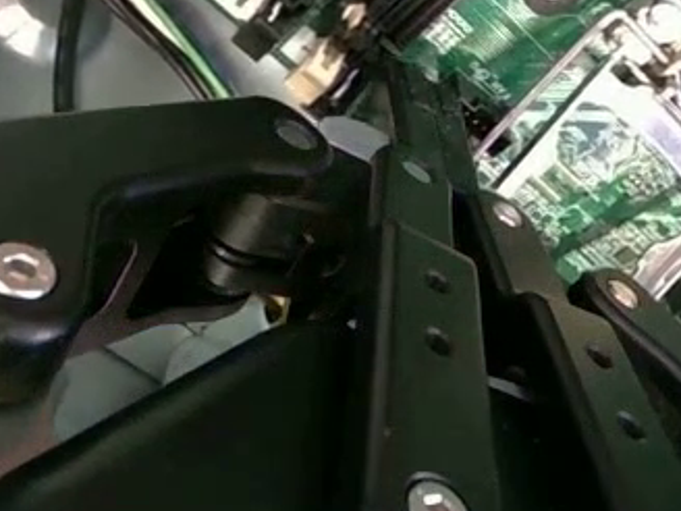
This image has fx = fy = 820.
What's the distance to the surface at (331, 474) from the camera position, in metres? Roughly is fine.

About 0.07 metres

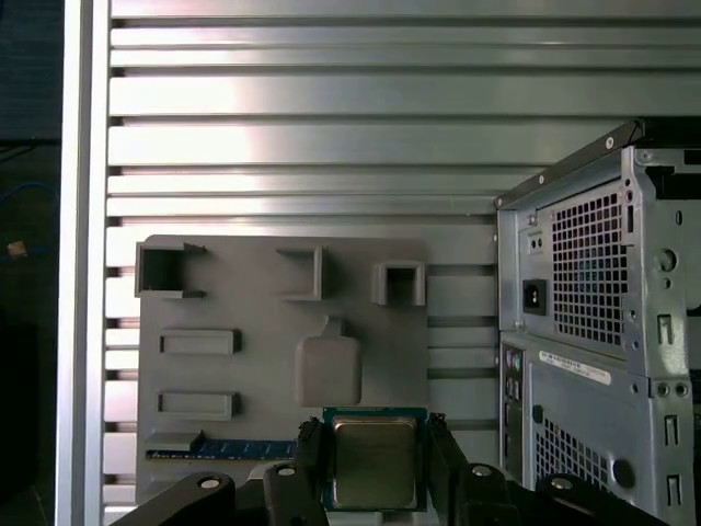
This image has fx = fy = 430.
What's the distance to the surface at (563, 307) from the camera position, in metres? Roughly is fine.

About 0.26 metres

